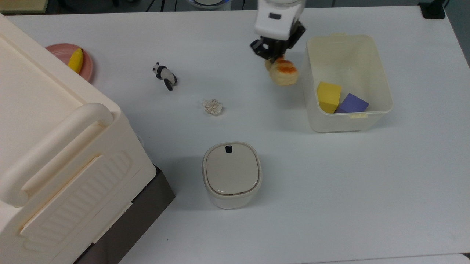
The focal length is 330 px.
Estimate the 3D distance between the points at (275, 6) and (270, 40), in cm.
11.7
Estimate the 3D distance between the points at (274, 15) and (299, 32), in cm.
16.1
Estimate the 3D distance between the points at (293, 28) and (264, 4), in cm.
10.0
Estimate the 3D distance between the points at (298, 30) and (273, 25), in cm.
16.7
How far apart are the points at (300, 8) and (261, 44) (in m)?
0.131
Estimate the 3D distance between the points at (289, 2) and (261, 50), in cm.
15.6
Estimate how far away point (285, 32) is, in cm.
57.5
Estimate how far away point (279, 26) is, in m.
0.575
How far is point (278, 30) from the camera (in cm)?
57.6
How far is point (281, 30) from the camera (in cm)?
57.5
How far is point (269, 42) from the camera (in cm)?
69.9
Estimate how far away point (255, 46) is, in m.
0.701
